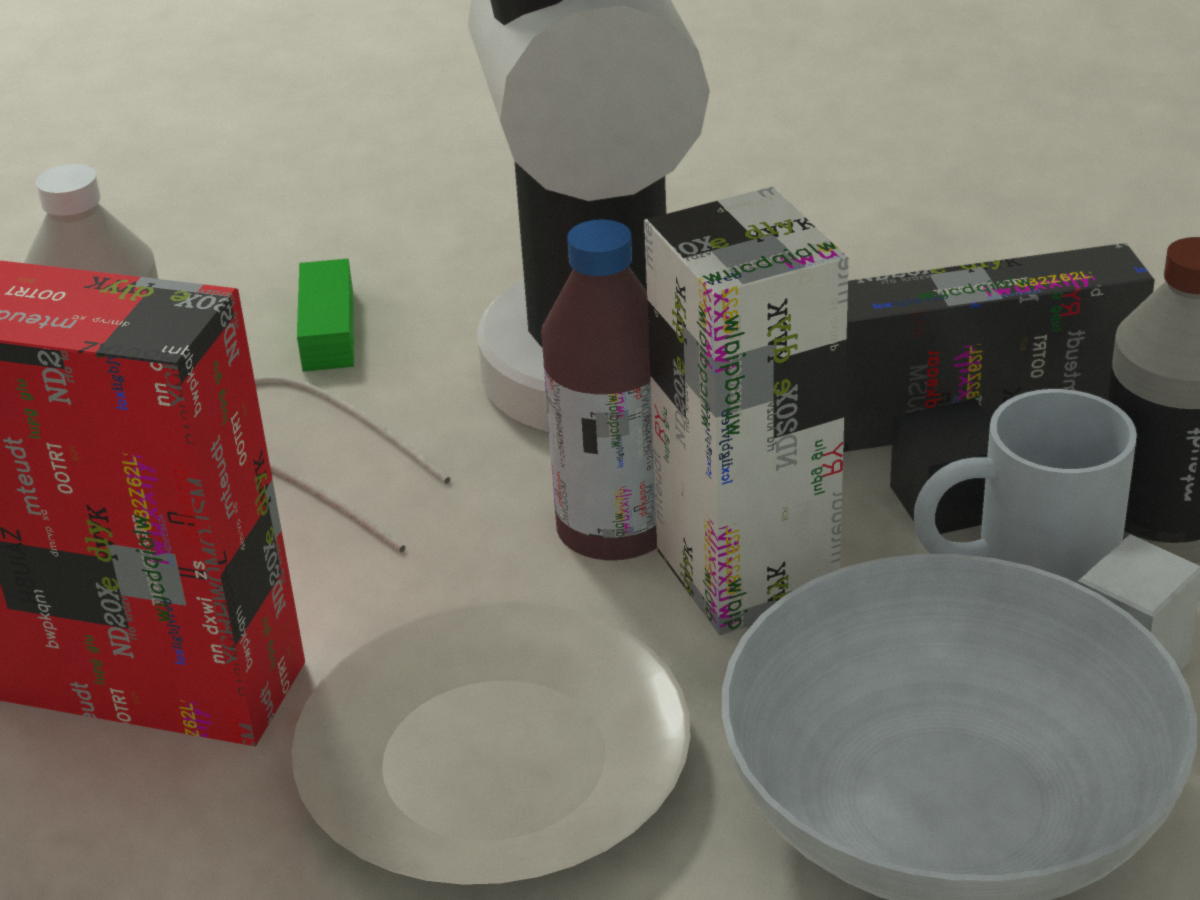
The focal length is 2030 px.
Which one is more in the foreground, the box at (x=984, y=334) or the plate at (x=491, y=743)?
plate
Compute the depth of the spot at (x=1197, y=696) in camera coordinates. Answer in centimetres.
93.1
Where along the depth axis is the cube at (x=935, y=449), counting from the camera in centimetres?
101.6
